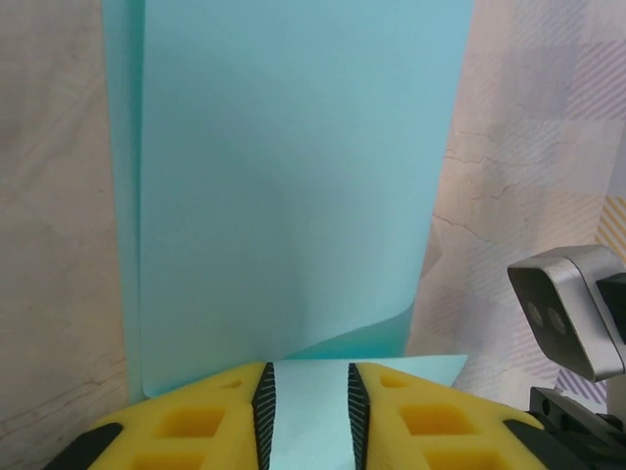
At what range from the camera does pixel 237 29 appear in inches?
2.73

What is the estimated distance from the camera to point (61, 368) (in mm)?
61

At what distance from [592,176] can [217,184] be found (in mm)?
368

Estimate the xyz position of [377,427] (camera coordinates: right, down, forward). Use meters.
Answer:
(0.012, 0.032, 0.064)

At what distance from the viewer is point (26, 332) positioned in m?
0.057

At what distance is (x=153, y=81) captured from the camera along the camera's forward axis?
6.1 centimetres

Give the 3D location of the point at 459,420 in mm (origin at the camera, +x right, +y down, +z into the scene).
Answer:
(27, 32, 67)

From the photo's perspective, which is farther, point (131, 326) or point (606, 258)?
point (606, 258)

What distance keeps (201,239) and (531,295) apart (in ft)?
0.434

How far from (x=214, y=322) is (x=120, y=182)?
0.035 metres

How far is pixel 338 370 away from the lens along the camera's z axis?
117 mm

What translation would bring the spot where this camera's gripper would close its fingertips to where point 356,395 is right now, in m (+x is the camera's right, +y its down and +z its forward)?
(0.010, 0.000, -0.008)

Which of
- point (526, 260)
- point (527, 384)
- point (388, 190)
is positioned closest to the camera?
point (388, 190)

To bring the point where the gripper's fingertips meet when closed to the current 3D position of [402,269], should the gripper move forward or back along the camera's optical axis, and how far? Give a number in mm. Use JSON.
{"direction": "forward", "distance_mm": 38}

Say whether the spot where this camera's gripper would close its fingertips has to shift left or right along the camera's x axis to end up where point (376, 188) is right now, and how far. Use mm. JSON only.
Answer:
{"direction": "right", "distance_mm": 19}

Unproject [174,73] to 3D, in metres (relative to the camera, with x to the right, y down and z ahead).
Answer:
(-0.022, -0.027, 0.063)

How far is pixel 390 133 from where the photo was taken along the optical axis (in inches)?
4.30

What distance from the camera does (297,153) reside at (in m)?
0.086

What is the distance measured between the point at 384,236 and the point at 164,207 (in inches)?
2.82

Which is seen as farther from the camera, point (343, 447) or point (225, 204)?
point (343, 447)

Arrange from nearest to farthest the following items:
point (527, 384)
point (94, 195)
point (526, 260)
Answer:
point (94, 195) < point (526, 260) < point (527, 384)

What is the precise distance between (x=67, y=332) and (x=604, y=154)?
1.408ft

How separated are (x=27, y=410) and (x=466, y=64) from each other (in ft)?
0.491

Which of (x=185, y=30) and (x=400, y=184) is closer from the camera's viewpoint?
(x=185, y=30)

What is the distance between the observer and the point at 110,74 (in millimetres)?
57

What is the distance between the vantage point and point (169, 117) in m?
0.064

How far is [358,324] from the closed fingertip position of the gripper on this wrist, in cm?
3.1
